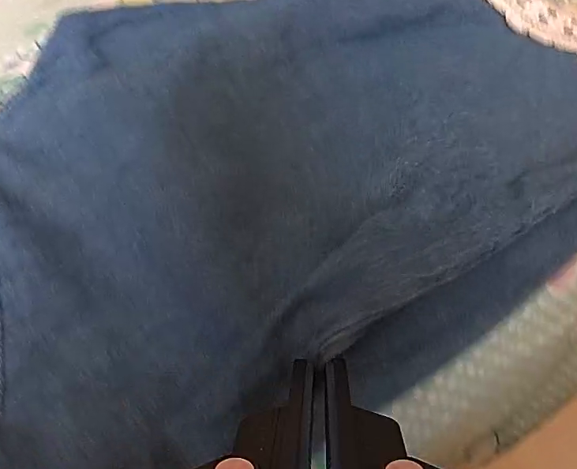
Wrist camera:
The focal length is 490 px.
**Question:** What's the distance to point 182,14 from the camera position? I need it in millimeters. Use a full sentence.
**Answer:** Looking through the camera, point 182,14 is about 237mm away.

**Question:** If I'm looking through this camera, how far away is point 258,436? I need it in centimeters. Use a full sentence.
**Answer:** In camera coordinates, point 258,436 has a depth of 8.8cm.

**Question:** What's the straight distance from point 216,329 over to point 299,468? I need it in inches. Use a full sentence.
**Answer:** Point 216,329 and point 299,468 sit about 2.7in from each other.

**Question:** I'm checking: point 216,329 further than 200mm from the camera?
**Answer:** no

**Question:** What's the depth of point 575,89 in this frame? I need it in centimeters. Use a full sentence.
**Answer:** Looking through the camera, point 575,89 is about 21.4cm away.

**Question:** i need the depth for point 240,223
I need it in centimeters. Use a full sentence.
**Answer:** Point 240,223 has a depth from the camera of 16.1cm.

